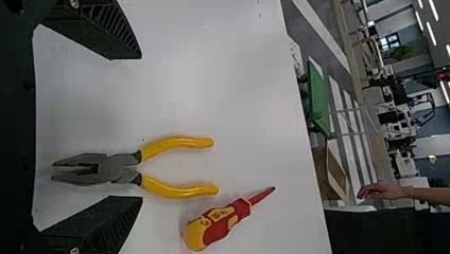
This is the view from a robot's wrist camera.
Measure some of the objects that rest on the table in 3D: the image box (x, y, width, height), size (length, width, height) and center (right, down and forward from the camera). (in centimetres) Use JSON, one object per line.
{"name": "yellow-handled pliers", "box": [52, 137, 167, 62], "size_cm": [14.7, 6.2, 1.5], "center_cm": [-6.8, 3.8, 21.3]}

